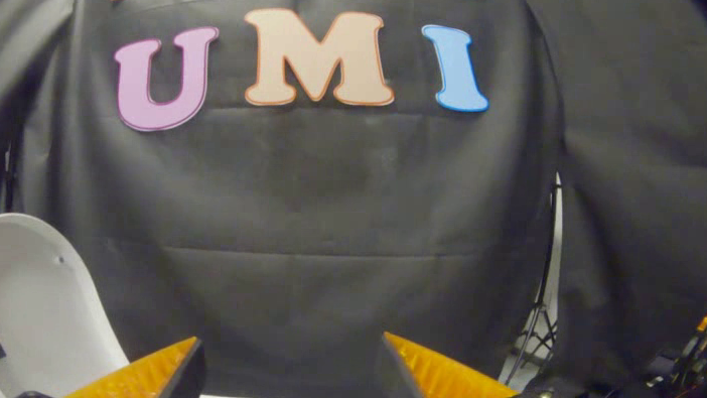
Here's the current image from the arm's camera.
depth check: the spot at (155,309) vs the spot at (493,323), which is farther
spot at (493,323)
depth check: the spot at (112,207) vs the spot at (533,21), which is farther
spot at (533,21)
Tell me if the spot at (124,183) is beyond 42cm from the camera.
Yes.
